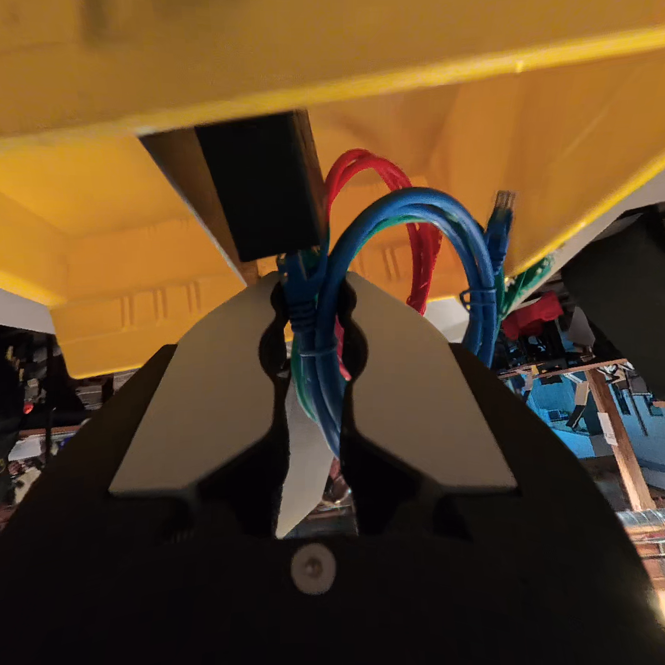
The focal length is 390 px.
larger camera distance the spot at (550, 353) or the spot at (346, 402) ... the spot at (550, 353)
distance camera to the spot at (126, 318) ... 26.3cm
closer to viewer the spot at (69, 289) vs the spot at (237, 566) ... the spot at (237, 566)
real distance the spot at (346, 402) to the spot at (159, 89) ... 6.9cm
deeper of the spot at (38, 176) and the spot at (159, 89) ... the spot at (38, 176)
